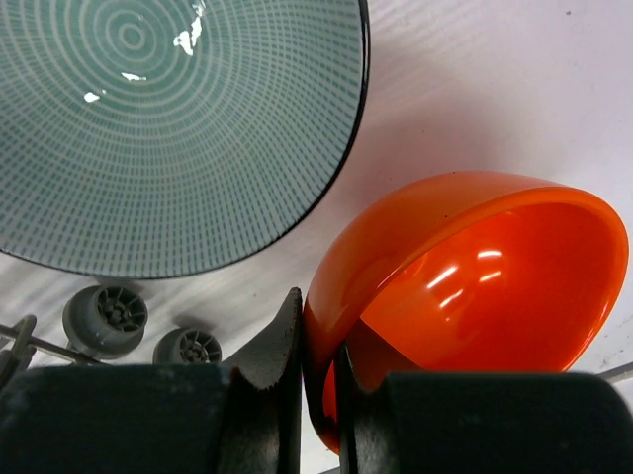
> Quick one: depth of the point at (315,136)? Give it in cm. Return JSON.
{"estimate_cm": 10.3}
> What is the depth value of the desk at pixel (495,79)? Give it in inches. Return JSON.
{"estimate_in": 5.6}
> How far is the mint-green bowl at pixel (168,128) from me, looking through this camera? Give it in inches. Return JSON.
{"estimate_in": 4.9}
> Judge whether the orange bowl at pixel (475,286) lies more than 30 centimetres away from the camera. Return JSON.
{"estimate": false}
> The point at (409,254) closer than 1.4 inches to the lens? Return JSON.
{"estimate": false}
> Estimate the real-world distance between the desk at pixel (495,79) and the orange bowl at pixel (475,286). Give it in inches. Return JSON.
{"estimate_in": 3.4}
